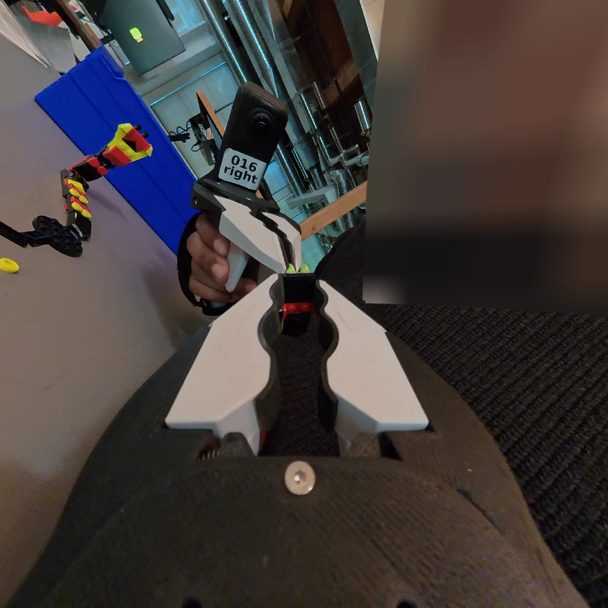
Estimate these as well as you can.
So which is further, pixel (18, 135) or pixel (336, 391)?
Pixel (18, 135) is further away.
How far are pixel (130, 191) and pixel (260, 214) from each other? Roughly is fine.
Approximately 30 cm.
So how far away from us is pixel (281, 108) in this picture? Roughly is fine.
Approximately 22 cm.
